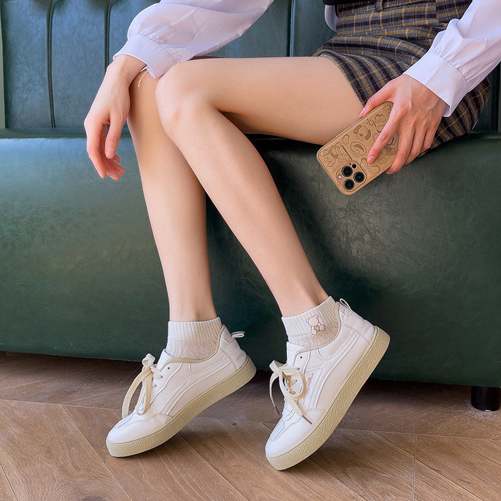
The true length of the shoe toe cap near (136, 428), not its pixel size, is 98mm.
The real-world length of the white sneaker near (322, 386) comes to approximately 248mm.
From one end to the other, the beige phone case near (357, 152) is roughly 145mm.
Measured from the camera, the white ribbed sock near (313, 325) is 1192mm away.
A grasp on the beige phone case near (357, 152) requires a jaw opening of about 86mm.
